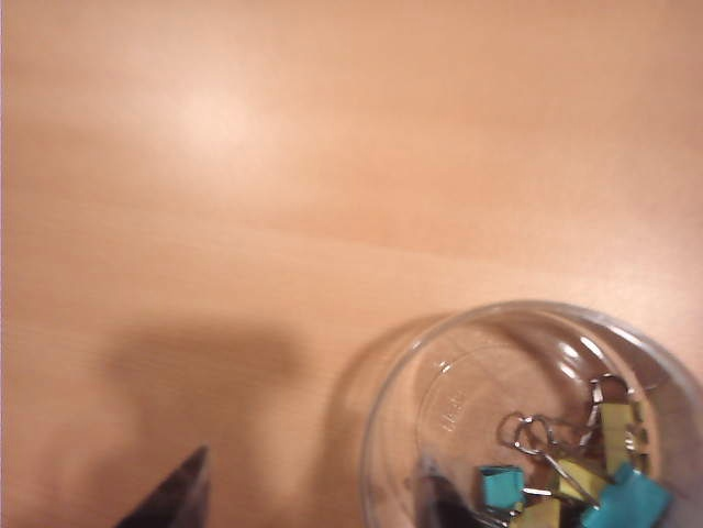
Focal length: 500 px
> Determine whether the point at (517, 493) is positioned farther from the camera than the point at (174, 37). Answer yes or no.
No.
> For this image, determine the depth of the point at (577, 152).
Close to 19.7 centimetres.
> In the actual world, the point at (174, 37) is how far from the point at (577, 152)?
They're about 18.6 centimetres apart.
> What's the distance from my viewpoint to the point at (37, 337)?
Depth: 22.8 centimetres.
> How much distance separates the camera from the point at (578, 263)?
I'd say 19.2 centimetres.
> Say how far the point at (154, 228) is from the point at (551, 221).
Best guess: 17.0 centimetres.
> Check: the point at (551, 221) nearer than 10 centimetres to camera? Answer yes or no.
No.
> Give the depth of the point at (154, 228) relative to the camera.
Depth: 22.4 centimetres.
